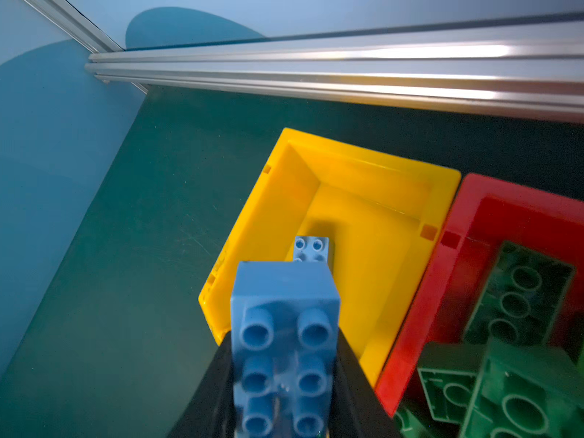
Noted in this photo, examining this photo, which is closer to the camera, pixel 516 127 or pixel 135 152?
pixel 516 127

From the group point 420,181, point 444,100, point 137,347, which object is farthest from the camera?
point 137,347

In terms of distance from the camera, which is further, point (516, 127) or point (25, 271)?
point (25, 271)

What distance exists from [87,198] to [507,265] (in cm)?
59.6

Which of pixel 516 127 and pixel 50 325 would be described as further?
pixel 50 325

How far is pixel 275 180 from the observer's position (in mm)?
198

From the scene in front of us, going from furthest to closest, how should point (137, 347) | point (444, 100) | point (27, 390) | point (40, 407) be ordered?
point (27, 390), point (40, 407), point (137, 347), point (444, 100)

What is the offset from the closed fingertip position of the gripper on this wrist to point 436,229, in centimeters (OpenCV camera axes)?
(8.8, -4.0, 4.7)

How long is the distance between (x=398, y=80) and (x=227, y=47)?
181 millimetres

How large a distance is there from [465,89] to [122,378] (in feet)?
1.437

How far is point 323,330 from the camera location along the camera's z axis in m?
0.069

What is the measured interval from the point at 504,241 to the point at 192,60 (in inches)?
13.55

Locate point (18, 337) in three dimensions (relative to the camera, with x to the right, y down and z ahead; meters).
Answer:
(-0.497, 0.202, 0.416)

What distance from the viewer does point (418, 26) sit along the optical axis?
0.657ft

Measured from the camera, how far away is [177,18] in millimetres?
292

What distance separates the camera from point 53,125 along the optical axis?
37.5 centimetres

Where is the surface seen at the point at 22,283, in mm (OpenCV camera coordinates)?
(-475, 106, 399)

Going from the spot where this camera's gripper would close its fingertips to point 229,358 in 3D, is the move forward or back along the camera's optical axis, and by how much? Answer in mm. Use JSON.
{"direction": "back", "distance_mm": 20}

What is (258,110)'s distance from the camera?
0.318 metres

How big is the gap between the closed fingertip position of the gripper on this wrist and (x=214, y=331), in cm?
11.0

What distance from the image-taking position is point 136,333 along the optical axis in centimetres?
30.8

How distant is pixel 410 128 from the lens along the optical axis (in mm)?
231

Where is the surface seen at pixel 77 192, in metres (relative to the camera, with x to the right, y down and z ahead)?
(-0.402, -0.046, 0.424)

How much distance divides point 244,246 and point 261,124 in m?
0.178

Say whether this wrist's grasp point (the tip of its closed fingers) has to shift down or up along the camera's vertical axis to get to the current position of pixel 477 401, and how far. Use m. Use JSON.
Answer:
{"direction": "down", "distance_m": 0.031}

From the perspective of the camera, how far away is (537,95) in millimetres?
152

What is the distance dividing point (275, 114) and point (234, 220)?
135mm
